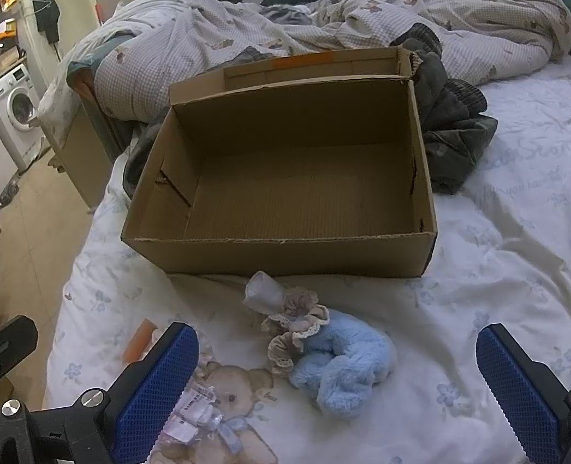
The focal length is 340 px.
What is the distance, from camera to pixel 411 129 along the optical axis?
0.30m

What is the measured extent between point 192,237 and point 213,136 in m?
0.13

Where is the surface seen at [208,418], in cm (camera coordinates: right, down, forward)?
(-6.8, 14.9, 23.7)

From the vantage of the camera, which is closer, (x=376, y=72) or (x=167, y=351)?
(x=167, y=351)

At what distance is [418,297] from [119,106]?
653 mm

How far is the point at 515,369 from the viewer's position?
7.0 cm

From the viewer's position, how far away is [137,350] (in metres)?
0.30

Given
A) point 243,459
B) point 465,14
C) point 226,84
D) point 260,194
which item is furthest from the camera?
point 465,14

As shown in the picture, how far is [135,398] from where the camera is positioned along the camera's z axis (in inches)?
2.90

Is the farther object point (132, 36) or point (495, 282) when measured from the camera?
point (132, 36)

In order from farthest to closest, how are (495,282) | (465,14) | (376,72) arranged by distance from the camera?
(465,14), (376,72), (495,282)

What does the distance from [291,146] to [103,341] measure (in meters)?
0.33

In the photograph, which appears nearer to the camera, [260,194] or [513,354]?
[513,354]

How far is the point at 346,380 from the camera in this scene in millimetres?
200

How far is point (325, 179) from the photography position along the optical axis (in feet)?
1.30

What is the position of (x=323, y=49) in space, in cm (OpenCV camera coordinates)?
(6.8, -38.1, 62.5)

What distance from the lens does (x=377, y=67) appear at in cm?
45.8

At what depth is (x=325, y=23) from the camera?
814mm

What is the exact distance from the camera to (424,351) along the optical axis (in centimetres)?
24.6

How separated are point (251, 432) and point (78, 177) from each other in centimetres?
111.7

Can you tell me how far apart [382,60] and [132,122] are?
1.838ft

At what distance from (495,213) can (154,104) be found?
0.61 meters

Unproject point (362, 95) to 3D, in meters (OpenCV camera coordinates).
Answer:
(0.080, -0.148, 0.334)
